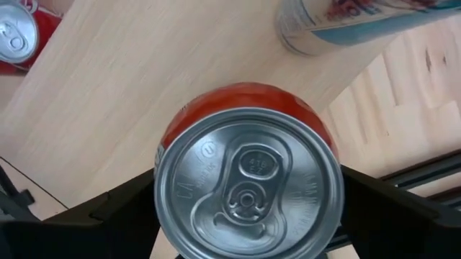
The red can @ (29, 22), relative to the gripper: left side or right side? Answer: Easy: left.
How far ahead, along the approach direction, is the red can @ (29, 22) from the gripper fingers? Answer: I'd say 127 millimeters.
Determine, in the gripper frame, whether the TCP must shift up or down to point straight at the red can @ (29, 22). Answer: Go up.
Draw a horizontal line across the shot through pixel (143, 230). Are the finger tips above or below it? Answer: In the shot, the finger tips are above pixel (143, 230).
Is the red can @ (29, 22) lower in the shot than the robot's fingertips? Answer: No.
